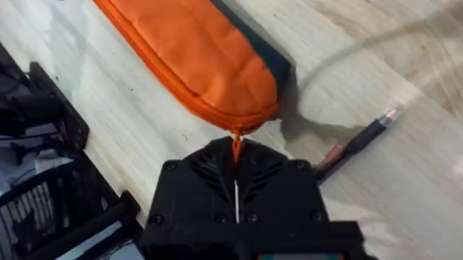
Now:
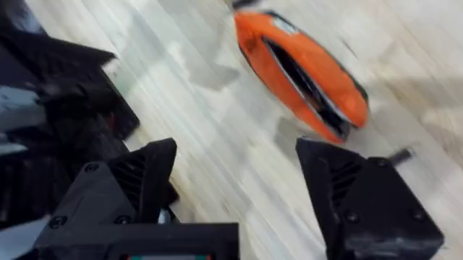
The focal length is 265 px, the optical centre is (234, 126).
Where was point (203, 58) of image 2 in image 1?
[116, 38]
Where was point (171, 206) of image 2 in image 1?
[137, 217]
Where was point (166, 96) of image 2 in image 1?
[100, 93]
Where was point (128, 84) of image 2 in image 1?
[70, 86]
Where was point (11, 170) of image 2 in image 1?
[61, 181]
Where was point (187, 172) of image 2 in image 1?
[140, 179]
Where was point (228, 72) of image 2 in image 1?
hidden
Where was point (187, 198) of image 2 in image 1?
[147, 208]
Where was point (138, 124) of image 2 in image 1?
[89, 130]
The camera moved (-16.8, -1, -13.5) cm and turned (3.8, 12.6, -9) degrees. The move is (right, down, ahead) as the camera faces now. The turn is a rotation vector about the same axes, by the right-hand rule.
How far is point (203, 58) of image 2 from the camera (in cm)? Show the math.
Match in image 1: (116, 38)
Lens distortion: small
With the camera's turn undone = (116, 38) rotated by (-3.8, -12.6, 9) degrees = (58, 23)
Parallax in x = 58 - 203 = -145 px
Pixels from centre = 58 - 234 = -176 px
Depth = (focal length × move right - pixels from centre × move ahead) / parallax = (265 × (-16.8) - (-176) × (-13.5)) / (-145) = (-4452 - 2376) / (-145) = -6828 / (-145) = 47.1 cm
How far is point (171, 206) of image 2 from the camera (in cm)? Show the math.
Match in image 1: (137, 217)
Lens distortion: small
With the camera's turn undone = (137, 217) rotated by (-3.8, -12.6, 9) degrees = (43, 226)
Parallax in x = 43 - 171 = -128 px
Pixels from centre = 43 - 234 = -191 px
Depth = (focal length × move right - pixels from centre × move ahead) / parallax = (265 × (-16.8) - (-191) × (-13.5)) / (-128) = (-4452 - 2578.5) / (-128) = -7030.5 / (-128) = 54.9 cm
